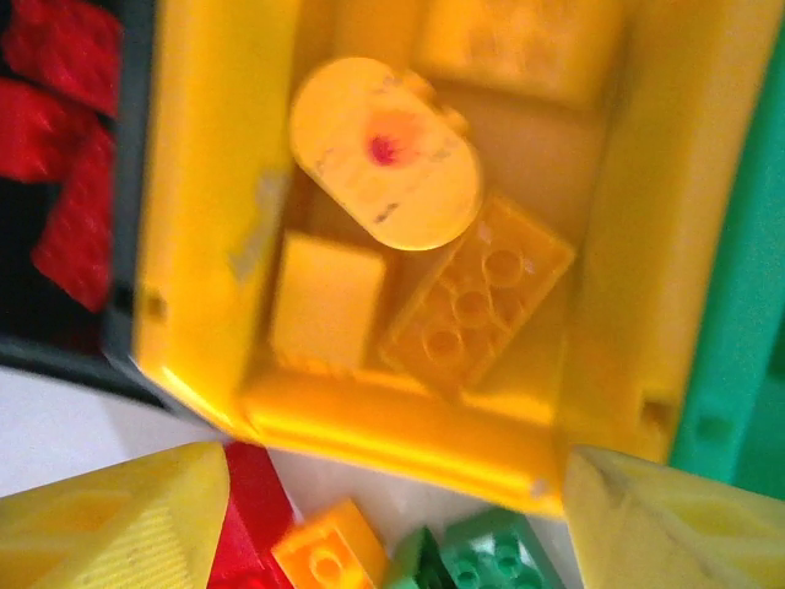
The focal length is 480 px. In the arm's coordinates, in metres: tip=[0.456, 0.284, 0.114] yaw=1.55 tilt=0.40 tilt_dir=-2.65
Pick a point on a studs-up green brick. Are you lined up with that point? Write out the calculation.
Studs-up green brick: at (492, 549)
Going straight down, the gripper lands at: (437, 372)
Offset right in the image ~ 0.019 m
Offset up in the image ~ -0.066 m
Image right, in the arm's axes = (cos(yaw), sin(yaw)) = (cos(1.55), sin(1.55)) = (0.021, 1.000)
Image up, in the arm's axes = (-sin(yaw), cos(yaw)) = (-1.000, 0.021)
Move = offset right * image right + offset up * image up = 0.019 * (0.021, 1.000) + (-0.066) * (-1.000, 0.021) = (0.066, 0.018) m
Target = tip + move = (0.456, 0.284) + (0.066, 0.018) = (0.522, 0.302) m
Distance to move = sqrt(0.066**2 + 0.018**2) = 0.068 m
Lined up (within 0.02 m)? 0.068 >= 0.02, so no
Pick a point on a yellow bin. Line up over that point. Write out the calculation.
Yellow bin: at (622, 158)
Going straight down, the gripper lands at: (437, 372)
Offset right in the image ~ 0.051 m
Offset up in the image ~ 0.065 m
Image right, in the arm's axes = (cos(yaw), sin(yaw)) = (cos(1.55), sin(1.55)) = (0.021, 1.000)
Image up, in the arm's axes = (-sin(yaw), cos(yaw)) = (-1.000, 0.021)
Move = offset right * image right + offset up * image up = 0.051 * (0.021, 1.000) + 0.065 * (-1.000, 0.021) = (-0.064, 0.052) m
Target = tip + move = (0.456, 0.284) + (-0.064, 0.052) = (0.392, 0.336) m
Distance to move = sqrt((-0.064)**2 + 0.052**2) = 0.082 m
Lined up already (within 0.02 m)? 0.082 >= 0.02, so no
